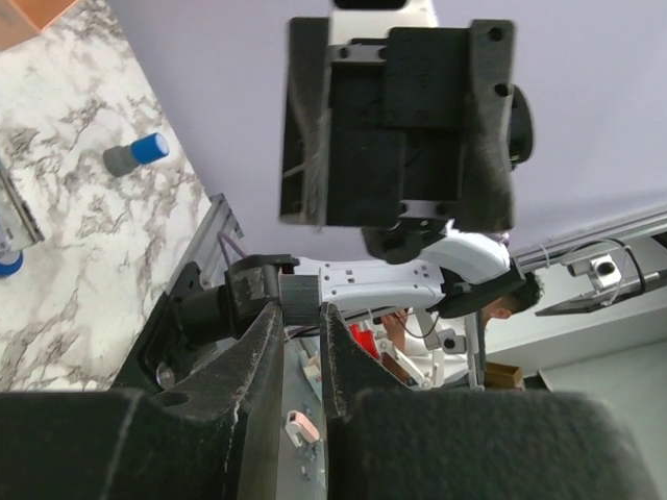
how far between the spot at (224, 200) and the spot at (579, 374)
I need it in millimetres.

3645 millimetres

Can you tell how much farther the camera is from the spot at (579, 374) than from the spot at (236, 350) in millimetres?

3451 millimetres

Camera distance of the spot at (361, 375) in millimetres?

85 millimetres

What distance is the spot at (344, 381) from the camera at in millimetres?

82 millimetres

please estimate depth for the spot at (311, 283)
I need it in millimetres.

145 millimetres

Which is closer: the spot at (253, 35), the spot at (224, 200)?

the spot at (253, 35)

